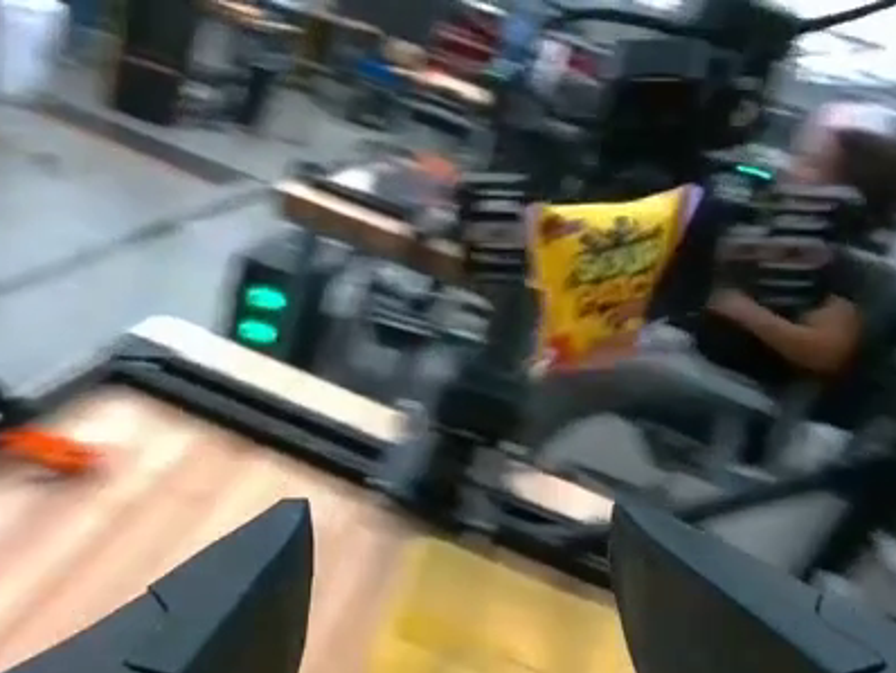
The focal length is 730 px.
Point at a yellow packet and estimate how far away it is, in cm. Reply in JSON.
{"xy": [602, 244], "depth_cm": 31.5}
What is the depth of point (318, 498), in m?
0.714
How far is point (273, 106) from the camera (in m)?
5.712
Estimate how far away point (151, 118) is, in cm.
532.1
